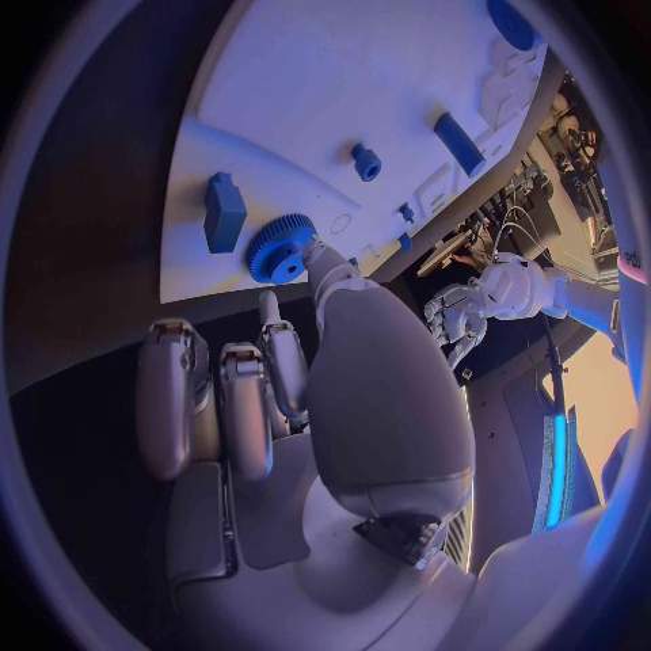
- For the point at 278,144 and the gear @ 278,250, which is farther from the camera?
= gear @ 278,250
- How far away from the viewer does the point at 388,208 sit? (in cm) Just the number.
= 18.9
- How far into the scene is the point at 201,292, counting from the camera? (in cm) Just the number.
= 13.2
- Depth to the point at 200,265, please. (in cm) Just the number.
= 10.6
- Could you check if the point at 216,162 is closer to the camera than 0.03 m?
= no
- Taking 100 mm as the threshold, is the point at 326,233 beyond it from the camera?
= yes
